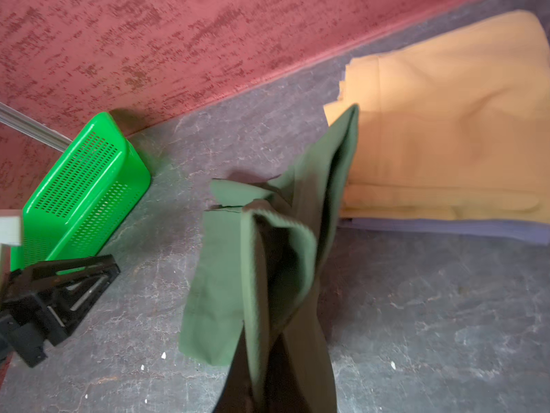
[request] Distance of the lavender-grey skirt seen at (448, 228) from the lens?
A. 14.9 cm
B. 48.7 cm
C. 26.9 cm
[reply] C
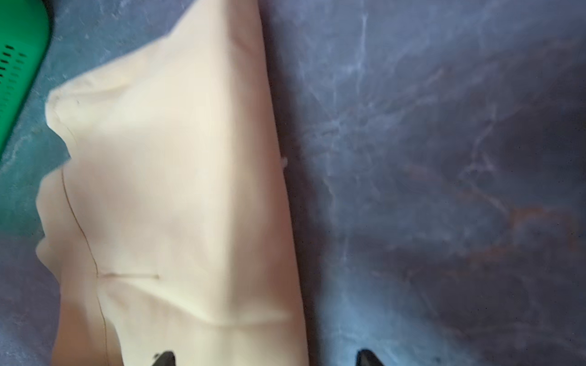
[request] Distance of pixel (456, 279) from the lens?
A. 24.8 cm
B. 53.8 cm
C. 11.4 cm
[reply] C
